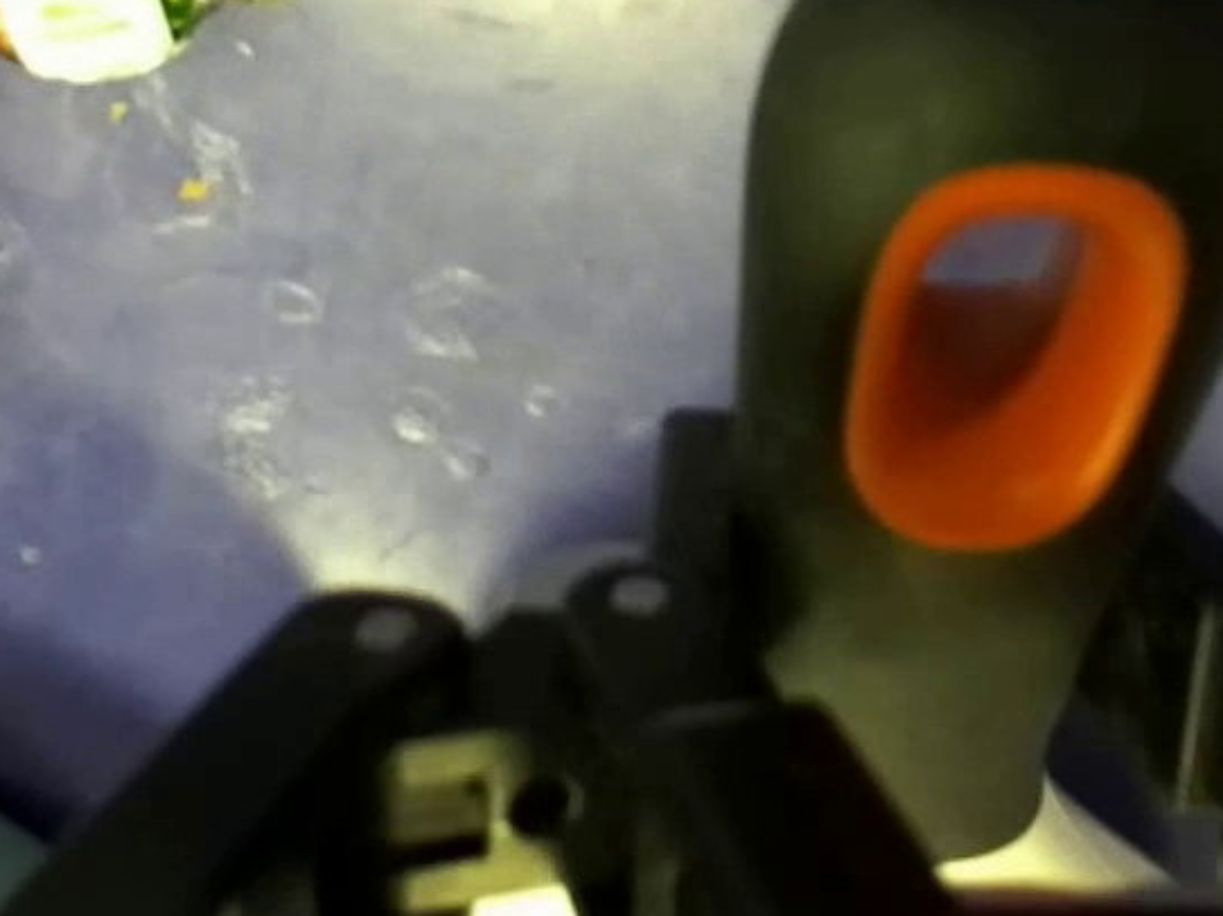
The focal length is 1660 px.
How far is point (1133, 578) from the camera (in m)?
0.15
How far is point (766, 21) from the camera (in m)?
0.21
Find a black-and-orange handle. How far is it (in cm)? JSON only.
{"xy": [1043, 46], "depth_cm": 10.3}
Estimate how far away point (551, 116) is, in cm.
22.0
